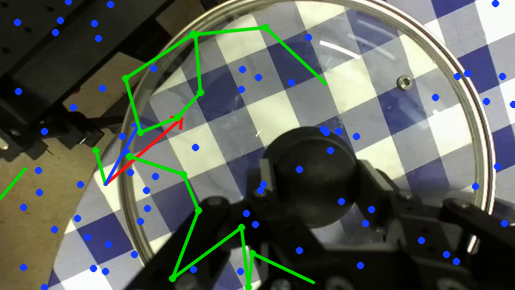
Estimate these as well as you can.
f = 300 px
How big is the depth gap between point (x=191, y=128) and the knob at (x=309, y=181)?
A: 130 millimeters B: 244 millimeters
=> A
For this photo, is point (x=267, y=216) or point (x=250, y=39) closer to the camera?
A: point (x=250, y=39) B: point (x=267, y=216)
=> B
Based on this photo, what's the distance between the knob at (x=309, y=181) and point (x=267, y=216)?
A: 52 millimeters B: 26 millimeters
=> A
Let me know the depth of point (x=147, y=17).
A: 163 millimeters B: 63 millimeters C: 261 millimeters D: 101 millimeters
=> C
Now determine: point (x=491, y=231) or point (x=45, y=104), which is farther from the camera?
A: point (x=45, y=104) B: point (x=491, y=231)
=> A
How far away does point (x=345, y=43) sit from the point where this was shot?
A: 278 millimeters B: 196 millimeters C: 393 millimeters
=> A
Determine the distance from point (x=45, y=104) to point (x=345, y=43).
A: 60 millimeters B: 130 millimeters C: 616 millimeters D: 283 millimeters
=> D
